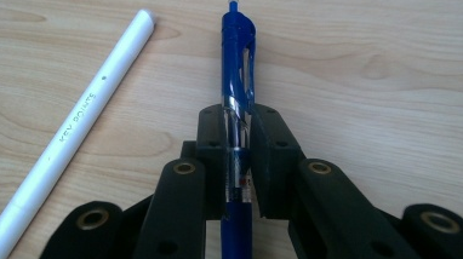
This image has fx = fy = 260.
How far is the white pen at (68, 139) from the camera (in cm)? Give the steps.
Real size ≈ 1.1 cm
Edge pixels: (57, 132), (77, 145)
Size in pixels = √((77 − 57)² + (145 − 132)²) = 24 px
Depth = focal length × real size ÷ size in pixels = 260 × 1.1 ÷ 24 = 11.9 cm
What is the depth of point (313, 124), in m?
0.124
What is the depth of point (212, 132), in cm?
8.5
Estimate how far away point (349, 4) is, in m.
0.144
